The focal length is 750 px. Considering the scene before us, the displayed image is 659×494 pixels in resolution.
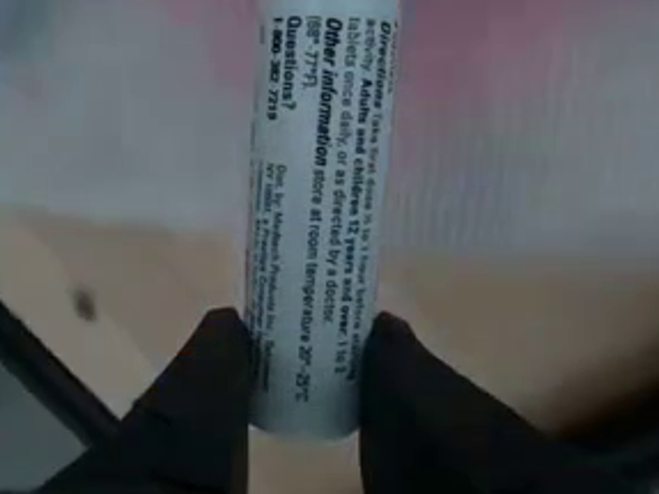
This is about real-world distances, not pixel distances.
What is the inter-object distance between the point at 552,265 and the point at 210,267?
105 mm

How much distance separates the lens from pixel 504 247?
22.8 centimetres

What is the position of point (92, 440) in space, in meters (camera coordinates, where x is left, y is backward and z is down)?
(0.091, -0.279, 0.074)

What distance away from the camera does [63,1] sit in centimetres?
20.6

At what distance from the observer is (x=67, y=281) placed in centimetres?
25.0

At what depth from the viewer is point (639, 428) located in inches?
9.63

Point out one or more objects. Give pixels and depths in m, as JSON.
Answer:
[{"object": "white lip-balm-style tube", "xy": [327, 104], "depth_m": 0.090}]

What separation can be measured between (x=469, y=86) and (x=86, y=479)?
17.1 cm

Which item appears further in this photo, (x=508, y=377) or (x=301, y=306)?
(x=508, y=377)

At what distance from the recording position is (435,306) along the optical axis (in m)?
0.240

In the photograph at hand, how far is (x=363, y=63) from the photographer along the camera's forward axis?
90mm

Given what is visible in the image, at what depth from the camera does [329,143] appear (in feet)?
0.300

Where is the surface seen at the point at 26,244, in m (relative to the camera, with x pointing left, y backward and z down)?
(0.104, -0.245, -0.001)

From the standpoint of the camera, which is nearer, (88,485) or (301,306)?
(88,485)

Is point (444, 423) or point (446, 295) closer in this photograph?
point (444, 423)

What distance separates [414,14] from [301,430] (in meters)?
0.135

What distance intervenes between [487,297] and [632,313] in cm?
4.2

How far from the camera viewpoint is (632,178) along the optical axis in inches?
8.45
